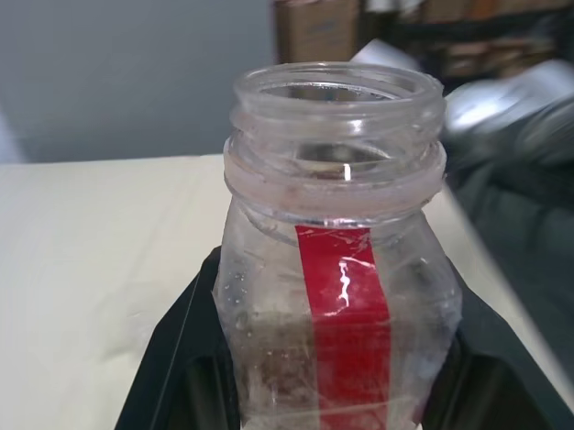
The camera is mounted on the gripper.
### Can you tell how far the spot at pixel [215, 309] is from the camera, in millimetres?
67 mm

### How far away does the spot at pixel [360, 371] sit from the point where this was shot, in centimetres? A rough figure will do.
6 cm

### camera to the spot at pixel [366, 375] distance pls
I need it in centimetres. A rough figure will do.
6 cm

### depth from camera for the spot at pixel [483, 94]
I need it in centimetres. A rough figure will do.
29 cm

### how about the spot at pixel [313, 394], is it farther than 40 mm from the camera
yes

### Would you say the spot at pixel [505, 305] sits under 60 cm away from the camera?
yes

